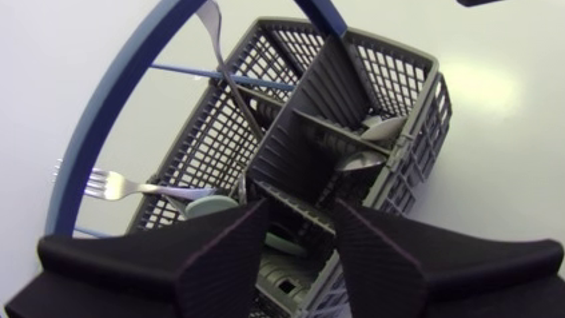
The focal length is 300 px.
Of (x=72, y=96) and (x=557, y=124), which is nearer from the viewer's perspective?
(x=557, y=124)

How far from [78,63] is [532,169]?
73.1 cm

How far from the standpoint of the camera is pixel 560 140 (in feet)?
0.598

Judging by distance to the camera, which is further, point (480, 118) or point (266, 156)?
point (480, 118)

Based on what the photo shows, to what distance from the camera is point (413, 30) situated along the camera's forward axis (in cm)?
28.6

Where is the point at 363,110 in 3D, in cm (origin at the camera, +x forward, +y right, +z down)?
(23.7, 6.6, -3.9)

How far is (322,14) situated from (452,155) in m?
0.165

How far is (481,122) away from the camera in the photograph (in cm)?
22.6

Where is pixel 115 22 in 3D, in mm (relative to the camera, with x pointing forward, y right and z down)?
(520, -358, -276)

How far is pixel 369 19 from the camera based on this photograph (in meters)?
0.318

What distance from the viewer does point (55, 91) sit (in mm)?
482

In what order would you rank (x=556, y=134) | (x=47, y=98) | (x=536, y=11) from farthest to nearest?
(x=47, y=98), (x=536, y=11), (x=556, y=134)

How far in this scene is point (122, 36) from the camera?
0.548 metres

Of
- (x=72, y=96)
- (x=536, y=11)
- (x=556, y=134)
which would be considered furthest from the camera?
(x=72, y=96)

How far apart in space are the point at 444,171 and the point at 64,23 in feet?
2.172

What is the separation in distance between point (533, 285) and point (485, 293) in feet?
0.034

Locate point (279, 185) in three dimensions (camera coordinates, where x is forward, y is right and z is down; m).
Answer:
(0.219, -0.002, 0.019)

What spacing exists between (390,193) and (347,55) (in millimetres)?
99

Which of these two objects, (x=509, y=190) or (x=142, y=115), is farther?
(x=142, y=115)

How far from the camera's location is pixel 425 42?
0.902 ft

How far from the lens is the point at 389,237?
6.2cm

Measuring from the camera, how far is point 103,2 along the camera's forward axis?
479 millimetres

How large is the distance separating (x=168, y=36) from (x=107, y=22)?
562mm
